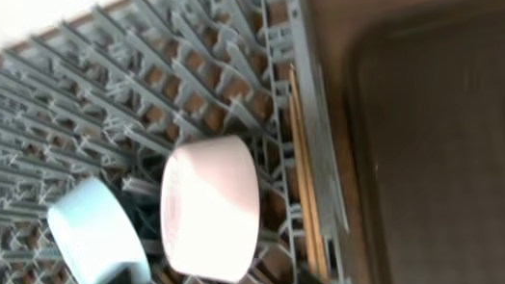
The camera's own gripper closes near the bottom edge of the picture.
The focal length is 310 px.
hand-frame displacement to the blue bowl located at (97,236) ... left by 91 mm; down by 88 mm; forward by 134 mm
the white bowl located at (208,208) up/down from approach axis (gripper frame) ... down by 42 mm
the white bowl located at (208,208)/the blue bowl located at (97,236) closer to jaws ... the white bowl
